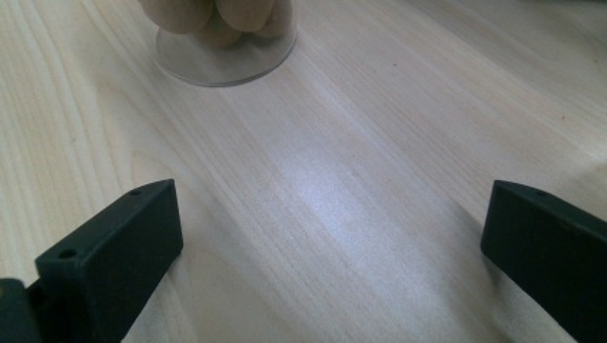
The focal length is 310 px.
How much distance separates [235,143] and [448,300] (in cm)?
11.1

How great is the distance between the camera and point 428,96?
0.536 ft

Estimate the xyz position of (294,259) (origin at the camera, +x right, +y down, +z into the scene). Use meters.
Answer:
(-0.003, 0.035, 0.122)

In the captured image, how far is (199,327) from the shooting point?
11.0 centimetres

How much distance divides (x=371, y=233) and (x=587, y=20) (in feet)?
0.68

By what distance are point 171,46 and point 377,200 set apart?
0.465 feet

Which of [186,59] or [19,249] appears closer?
[19,249]

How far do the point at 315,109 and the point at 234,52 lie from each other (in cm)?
5.9

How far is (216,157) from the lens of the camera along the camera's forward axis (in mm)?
144

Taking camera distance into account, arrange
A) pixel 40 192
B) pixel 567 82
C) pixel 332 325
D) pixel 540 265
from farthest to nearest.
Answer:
pixel 567 82, pixel 40 192, pixel 332 325, pixel 540 265

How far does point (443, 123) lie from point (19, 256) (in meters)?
0.19

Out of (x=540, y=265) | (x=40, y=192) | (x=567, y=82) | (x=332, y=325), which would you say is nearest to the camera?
(x=540, y=265)

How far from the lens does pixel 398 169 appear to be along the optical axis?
0.14 m

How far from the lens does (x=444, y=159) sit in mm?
145

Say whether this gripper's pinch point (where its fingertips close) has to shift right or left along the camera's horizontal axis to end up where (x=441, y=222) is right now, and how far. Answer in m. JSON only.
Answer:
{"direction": "right", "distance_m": 0.049}

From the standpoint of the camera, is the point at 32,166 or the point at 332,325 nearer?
the point at 332,325

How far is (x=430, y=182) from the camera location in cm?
13.8

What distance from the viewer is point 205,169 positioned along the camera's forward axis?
5.56 inches

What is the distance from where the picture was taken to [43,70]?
0.17 meters

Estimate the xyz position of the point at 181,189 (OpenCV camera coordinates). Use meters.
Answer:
(-0.054, 0.008, 0.137)

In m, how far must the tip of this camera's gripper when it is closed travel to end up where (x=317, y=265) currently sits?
0.03

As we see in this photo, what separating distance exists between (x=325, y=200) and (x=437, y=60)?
0.11 metres

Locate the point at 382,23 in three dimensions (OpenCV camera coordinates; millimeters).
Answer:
(50, -92, 192)

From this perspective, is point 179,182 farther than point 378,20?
No

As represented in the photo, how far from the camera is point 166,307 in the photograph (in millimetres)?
107

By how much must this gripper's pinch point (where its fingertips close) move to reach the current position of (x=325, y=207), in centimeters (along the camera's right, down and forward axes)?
(0.1, 0.9, 2.1)

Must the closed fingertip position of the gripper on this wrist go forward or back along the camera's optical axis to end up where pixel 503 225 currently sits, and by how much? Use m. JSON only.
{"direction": "back", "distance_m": 0.026}
